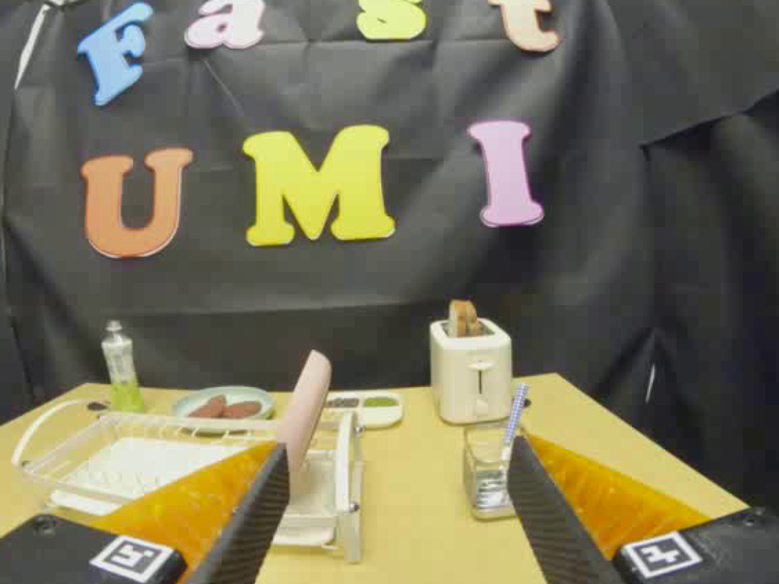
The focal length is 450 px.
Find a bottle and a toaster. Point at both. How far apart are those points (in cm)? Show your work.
Bottle: at (119, 348), depth ~ 73.9 cm
Toaster: at (471, 359), depth ~ 71.3 cm
Gap across the image ~ 66.7 cm
Depth gap = 73.9 - 71.3 = 2.6 cm
Straight-line distance = sqrt(gap across the image**2 + depth gap**2) = sqrt(66.7**2 + 2.6**2) = 66.8 cm
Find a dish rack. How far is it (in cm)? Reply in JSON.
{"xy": [132, 452], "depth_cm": 54.5}
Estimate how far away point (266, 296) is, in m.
1.043
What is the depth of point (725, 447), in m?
0.728
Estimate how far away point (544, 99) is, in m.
1.069
